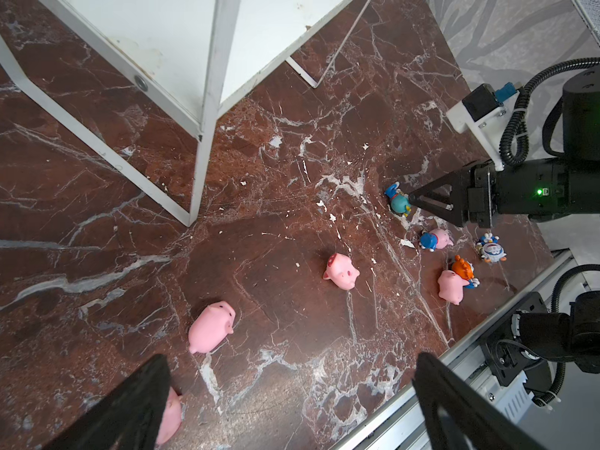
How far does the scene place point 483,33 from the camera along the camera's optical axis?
642mm

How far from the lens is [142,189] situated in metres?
0.255

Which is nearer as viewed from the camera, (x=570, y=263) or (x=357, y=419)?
(x=357, y=419)

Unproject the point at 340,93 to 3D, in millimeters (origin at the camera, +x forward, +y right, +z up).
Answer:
(425, 68, 206)

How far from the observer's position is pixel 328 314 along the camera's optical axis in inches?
12.09

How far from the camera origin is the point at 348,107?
0.424 meters

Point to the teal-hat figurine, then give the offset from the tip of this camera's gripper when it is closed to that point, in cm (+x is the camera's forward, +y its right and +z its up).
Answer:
(399,202), offset (29.7, 15.5, 8.3)

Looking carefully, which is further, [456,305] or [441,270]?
[441,270]

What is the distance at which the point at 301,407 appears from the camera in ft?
0.870

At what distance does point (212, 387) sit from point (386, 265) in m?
0.259

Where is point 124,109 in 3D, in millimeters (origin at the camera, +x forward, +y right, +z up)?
(270, -193, 118)

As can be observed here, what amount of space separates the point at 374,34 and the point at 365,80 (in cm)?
13.1

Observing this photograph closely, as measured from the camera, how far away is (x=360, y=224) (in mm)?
366

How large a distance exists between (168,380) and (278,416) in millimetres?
202

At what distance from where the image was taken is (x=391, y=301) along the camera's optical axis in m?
0.351

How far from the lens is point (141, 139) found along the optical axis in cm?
26.9

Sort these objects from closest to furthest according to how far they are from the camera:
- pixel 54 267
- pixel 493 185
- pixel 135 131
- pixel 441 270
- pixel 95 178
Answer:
pixel 54 267 < pixel 95 178 < pixel 135 131 < pixel 493 185 < pixel 441 270

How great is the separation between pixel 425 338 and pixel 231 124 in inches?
14.90
